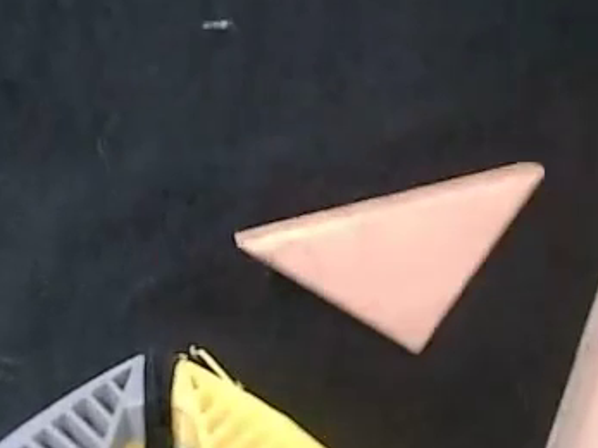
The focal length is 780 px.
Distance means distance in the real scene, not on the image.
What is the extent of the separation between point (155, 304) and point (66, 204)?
0.02 metres

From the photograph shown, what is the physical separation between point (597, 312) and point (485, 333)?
0.02 m

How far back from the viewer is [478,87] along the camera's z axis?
5.06 inches

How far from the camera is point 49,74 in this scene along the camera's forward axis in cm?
11.7

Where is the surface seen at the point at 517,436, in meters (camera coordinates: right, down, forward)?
(0.037, 0.037, 0.140)

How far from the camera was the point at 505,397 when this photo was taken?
0.14m

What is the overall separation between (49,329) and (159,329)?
1.8cm

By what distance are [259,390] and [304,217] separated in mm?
30

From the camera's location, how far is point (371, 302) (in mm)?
128

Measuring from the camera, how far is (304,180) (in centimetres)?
12.6

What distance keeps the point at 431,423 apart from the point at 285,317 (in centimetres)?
3.2

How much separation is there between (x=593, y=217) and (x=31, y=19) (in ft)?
0.31

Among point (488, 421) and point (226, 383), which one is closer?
point (226, 383)

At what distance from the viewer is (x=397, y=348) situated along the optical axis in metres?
0.13

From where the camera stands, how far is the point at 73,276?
12.3cm

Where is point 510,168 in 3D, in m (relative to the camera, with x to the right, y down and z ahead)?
(0.033, -0.009, 0.131)

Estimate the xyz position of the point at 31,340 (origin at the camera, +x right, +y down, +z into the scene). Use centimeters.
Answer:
(-4.4, 1.9, 12.3)

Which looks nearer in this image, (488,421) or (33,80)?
(33,80)

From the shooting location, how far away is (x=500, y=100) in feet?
0.42

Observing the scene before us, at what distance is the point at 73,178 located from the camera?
0.12 meters
